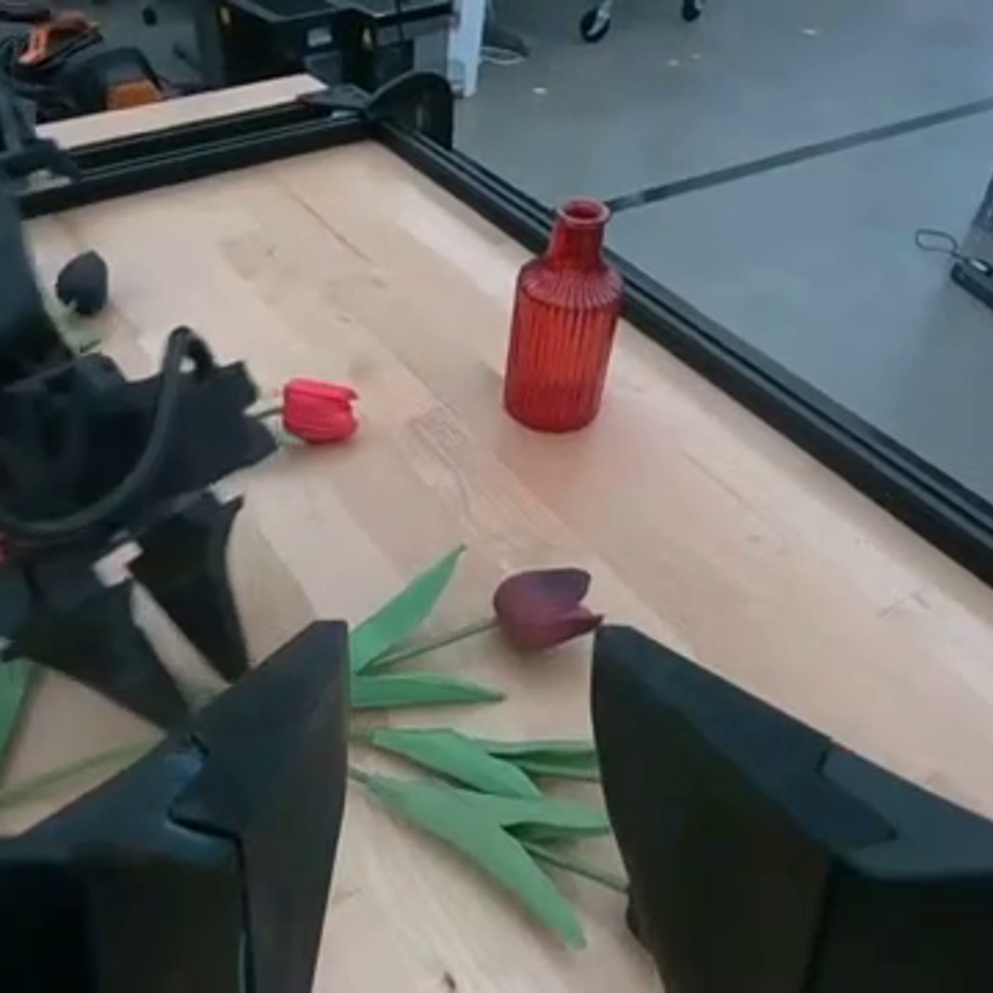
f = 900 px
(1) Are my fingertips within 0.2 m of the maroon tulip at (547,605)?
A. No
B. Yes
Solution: A. No
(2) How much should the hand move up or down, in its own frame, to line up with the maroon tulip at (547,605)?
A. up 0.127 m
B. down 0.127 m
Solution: B. down 0.127 m
